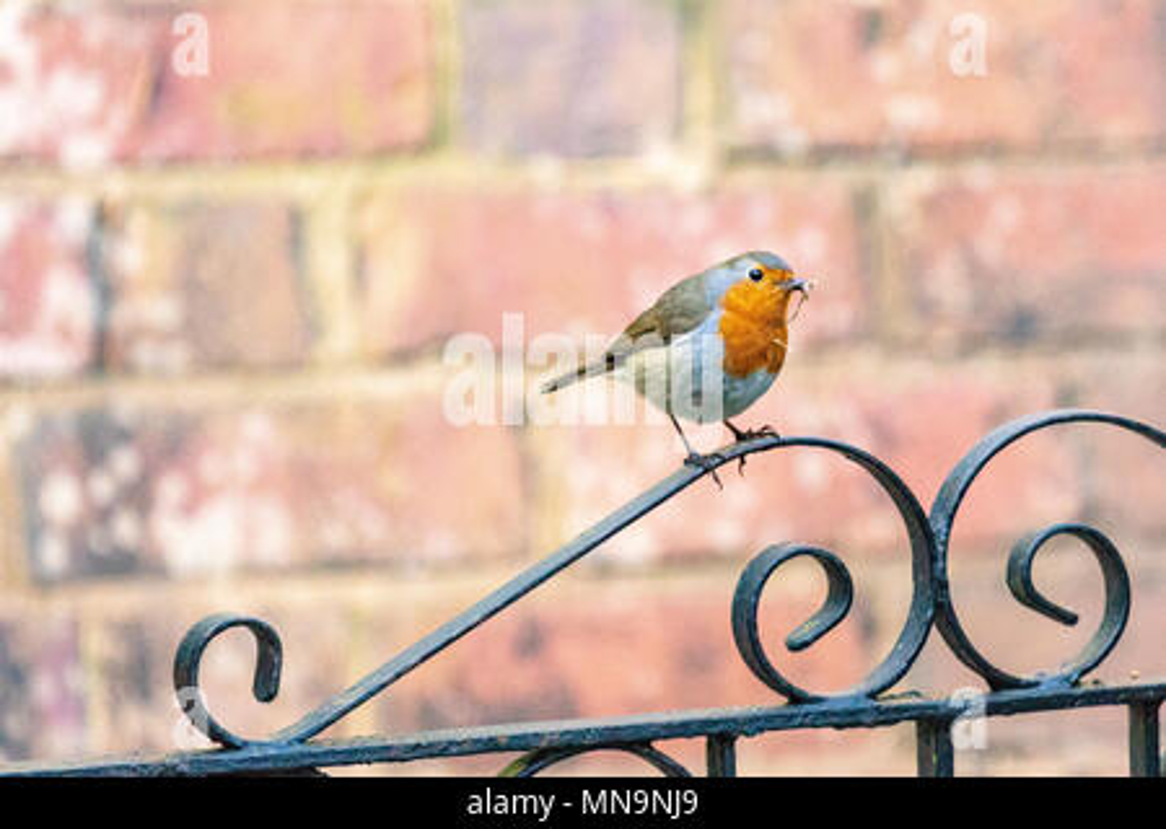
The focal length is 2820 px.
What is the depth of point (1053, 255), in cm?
128.6
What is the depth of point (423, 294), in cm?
124.2
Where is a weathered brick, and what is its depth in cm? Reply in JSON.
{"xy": [817, 480], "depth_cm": 126.6}
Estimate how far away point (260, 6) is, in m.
1.246
